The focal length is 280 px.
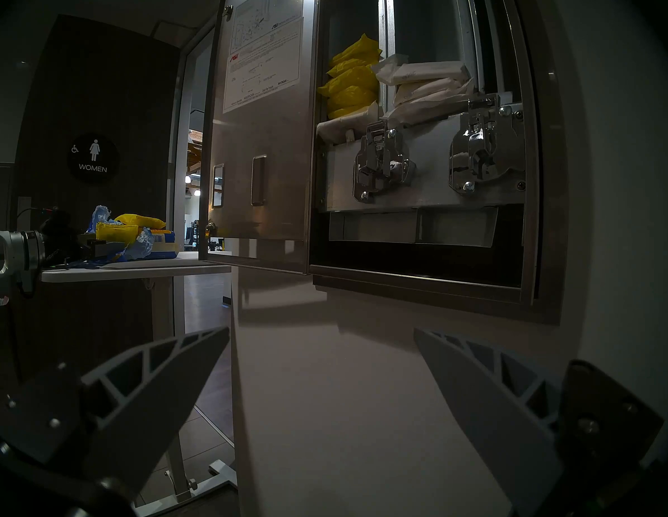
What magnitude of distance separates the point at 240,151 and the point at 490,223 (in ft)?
1.475

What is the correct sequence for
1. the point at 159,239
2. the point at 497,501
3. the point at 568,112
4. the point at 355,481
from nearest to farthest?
the point at 568,112 < the point at 497,501 < the point at 355,481 < the point at 159,239

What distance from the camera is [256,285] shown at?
581 mm

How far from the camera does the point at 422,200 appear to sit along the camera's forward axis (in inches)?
12.14

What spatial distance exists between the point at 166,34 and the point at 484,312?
226.3cm

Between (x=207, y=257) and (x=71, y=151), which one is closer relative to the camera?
(x=207, y=257)

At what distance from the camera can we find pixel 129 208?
58.47 inches

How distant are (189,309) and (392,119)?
335.1cm

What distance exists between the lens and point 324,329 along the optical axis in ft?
1.501

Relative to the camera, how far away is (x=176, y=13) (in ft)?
4.142

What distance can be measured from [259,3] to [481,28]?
47.3 centimetres

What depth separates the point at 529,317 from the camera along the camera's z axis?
267 mm

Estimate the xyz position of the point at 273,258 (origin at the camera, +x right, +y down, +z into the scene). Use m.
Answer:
(-0.109, -0.001, 0.490)

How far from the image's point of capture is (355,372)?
0.419 m

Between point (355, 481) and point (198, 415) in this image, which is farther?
point (198, 415)

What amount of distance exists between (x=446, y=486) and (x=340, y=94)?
56.6 centimetres

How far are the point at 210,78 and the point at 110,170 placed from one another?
130.0cm

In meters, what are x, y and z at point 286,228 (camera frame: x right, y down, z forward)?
(-0.079, -0.050, 0.451)

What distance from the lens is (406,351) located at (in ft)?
1.196

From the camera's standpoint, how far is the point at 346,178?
37.8cm

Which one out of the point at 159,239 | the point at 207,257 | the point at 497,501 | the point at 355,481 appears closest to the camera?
the point at 497,501

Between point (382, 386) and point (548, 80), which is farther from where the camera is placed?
point (382, 386)

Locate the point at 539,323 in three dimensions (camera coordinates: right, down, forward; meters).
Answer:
(0.213, 0.067, 0.262)
